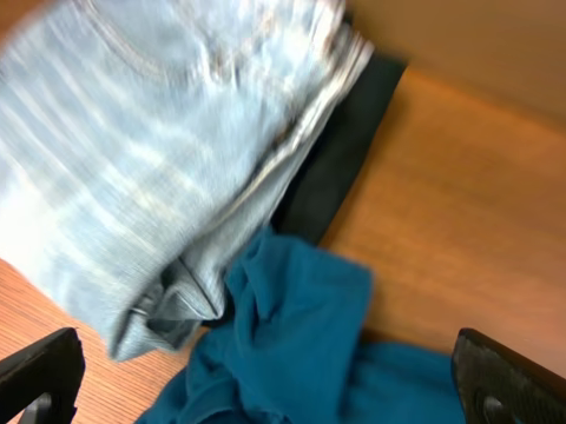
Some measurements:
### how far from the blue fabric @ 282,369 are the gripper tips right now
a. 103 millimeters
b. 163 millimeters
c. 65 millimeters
b.

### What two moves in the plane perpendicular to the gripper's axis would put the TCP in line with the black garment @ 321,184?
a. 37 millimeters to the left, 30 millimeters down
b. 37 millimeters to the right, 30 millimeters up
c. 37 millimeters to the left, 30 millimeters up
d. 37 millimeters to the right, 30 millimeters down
d.

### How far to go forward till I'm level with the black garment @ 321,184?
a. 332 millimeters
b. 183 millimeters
b.

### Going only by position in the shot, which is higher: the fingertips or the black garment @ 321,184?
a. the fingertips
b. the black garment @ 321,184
b.

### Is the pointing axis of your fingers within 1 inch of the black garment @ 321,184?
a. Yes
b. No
b.

